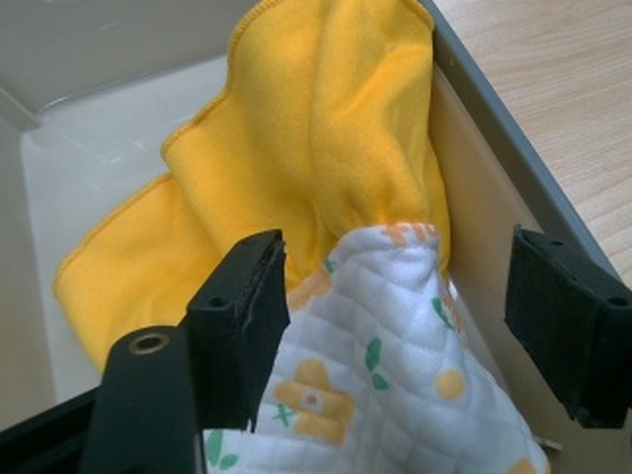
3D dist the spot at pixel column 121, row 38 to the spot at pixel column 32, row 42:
3.8 centimetres.
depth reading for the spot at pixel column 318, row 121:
11.5 centimetres.
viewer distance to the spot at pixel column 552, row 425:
12.1 centimetres.
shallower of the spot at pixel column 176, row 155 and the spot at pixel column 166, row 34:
The spot at pixel column 176, row 155.
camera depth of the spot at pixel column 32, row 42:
21.3 centimetres.
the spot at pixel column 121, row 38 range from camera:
22.5 centimetres.
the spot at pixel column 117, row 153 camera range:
23.1 centimetres.
